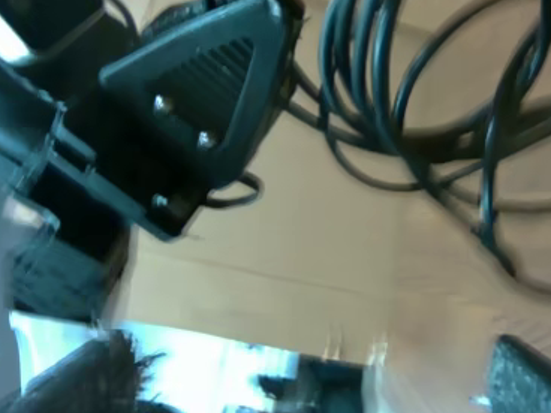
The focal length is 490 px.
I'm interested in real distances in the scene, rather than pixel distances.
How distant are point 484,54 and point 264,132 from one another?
0.77 meters

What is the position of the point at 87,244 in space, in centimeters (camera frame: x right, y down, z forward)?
(-10.7, 2.1, 29.1)

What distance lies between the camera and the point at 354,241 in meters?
1.08

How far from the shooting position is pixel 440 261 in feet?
2.75

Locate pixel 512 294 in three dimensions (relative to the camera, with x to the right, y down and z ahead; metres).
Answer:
(0.301, 0.111, 0.597)

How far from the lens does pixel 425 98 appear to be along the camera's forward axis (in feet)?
3.55

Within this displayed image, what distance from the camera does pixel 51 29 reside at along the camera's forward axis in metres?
0.19

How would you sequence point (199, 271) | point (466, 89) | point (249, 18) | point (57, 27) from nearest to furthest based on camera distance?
1. point (249, 18)
2. point (57, 27)
3. point (466, 89)
4. point (199, 271)

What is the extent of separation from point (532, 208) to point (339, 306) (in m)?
0.57

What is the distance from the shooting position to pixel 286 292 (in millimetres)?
1078

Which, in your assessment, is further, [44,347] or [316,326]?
[316,326]

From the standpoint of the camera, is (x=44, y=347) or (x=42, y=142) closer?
(x=42, y=142)

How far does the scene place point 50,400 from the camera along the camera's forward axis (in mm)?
71

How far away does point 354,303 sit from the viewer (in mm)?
1081

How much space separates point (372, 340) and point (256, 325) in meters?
0.26

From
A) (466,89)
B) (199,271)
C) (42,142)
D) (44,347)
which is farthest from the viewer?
(199,271)

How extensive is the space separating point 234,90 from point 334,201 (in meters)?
0.93

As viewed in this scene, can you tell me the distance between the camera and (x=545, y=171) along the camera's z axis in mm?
573

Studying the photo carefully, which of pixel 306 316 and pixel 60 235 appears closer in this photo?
pixel 60 235

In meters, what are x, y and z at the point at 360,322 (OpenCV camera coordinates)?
(0.189, 0.256, 1.080)

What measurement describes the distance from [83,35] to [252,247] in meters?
0.90

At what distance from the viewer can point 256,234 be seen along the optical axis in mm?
1079

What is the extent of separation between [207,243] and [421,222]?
0.46 meters
